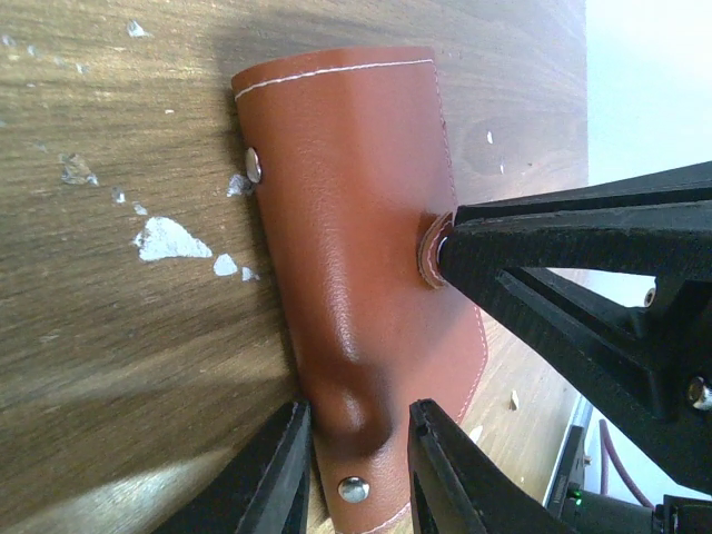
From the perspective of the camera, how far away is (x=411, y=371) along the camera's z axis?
0.103 metres

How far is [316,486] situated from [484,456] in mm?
54

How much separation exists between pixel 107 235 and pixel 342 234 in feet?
0.130

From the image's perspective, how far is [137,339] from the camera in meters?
0.068

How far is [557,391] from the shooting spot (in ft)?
1.192

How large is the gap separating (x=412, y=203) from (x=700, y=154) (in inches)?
20.48

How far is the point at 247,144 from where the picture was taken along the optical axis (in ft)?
0.263

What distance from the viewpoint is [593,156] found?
51.7cm

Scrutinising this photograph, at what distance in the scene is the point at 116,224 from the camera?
0.065m

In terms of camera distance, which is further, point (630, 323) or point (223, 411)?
point (630, 323)

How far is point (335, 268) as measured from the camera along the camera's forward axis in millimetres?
84

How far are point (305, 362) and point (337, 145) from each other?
44mm

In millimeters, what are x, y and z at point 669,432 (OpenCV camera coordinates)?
(71, 36, 97)

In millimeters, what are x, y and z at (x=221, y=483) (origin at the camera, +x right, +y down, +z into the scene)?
(-19, 30, 61)

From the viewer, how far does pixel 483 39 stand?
7.62 inches

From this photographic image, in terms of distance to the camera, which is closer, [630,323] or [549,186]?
[630,323]

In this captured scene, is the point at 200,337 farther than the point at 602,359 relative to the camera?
No
